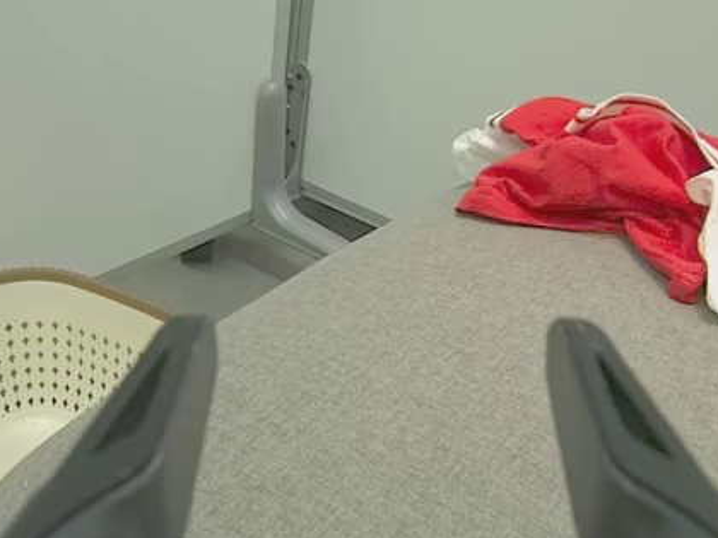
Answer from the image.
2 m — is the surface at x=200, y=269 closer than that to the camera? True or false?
True.
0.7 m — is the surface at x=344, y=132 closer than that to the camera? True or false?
False.
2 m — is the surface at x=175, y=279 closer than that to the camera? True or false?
True.
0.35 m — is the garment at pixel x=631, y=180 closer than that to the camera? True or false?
False.
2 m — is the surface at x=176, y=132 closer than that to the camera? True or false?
True.
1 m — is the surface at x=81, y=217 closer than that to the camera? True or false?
True.
